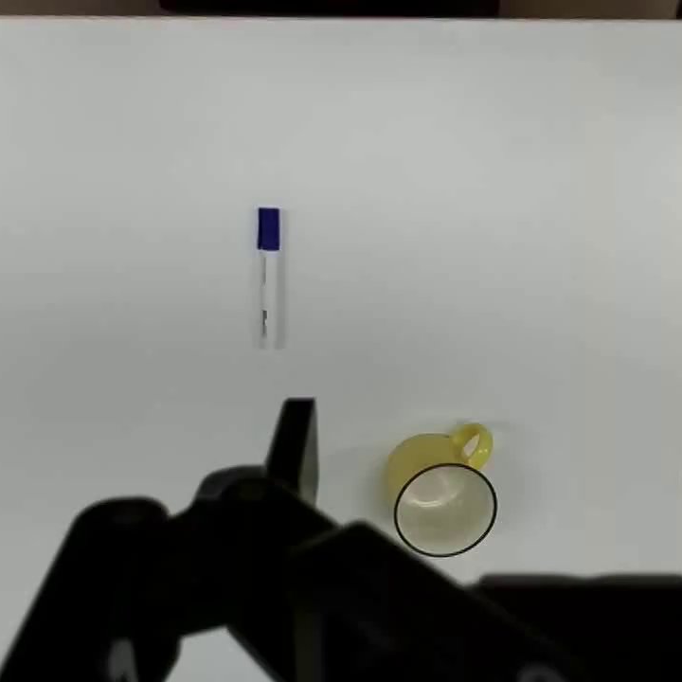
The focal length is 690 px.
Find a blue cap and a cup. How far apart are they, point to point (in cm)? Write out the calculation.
Blue cap: at (270, 214), depth ~ 62.0 cm
Cup: at (438, 486), depth ~ 70.2 cm
Offset in the image plane ~ 30.3 cm
Depth offset = 70.2 - 62.0 = 8.2 cm
Straight-line distance = sqrt(offset in the image plane**2 + depth offset**2) = sqrt(30.3**2 + 8.2**2) = 31.4 cm
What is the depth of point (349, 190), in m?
0.63
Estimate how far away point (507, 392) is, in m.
0.70
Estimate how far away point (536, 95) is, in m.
0.63
